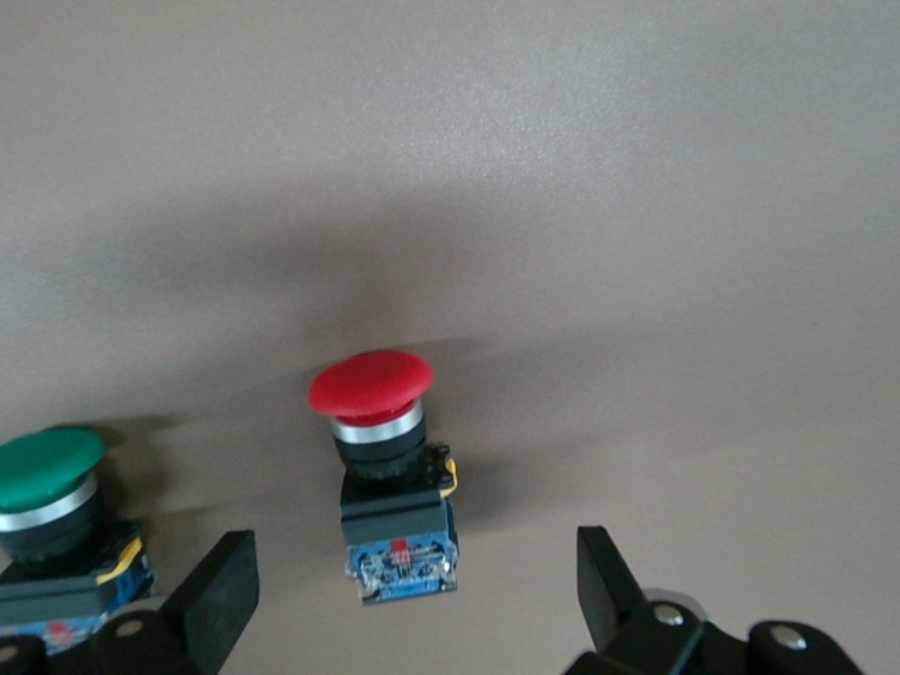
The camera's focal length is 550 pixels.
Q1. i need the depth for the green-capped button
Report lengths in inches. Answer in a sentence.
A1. It's roughly 6.7 inches from the lens.

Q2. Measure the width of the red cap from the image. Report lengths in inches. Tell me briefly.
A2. Somewhere near 1.5 inches.

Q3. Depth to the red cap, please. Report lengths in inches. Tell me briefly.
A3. Roughly 6.6 inches from the viewpoint.

